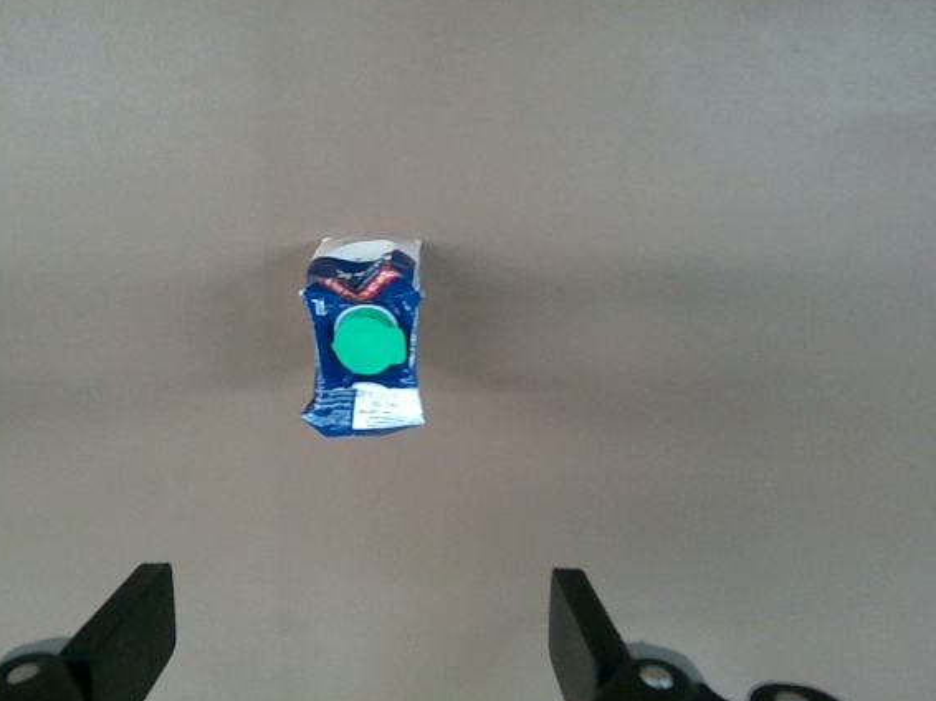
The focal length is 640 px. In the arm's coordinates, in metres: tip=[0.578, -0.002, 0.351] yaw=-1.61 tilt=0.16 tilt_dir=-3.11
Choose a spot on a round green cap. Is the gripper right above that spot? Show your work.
Round green cap: at (367, 336)
Spot straight below the gripper: (381, 384)
Error right in the picture ~ -0.005 m
Error up in the picture ~ 0.026 m
Picture right, in the arm's axes = (cos(yaw), sin(yaw)) = (cos(-1.61), sin(-1.61)) = (-0.039, -0.999)
Picture up, in the arm's axes = (-sin(yaw), cos(yaw)) = (0.999, -0.039)
Move = error right * picture right + error up * picture up = -0.005 * (-0.039, -0.999) + 0.026 * (0.999, -0.039) = (0.026, 0.004) m
New position = tip + move = (0.578, -0.002) + (0.026, 0.004) = (0.604, 0.002) m
Length of the move = sqrt(0.026**2 + 0.004**2) = 0.026 m
Lined up (within 0.02 m)? 0.026 >= 0.02, so no
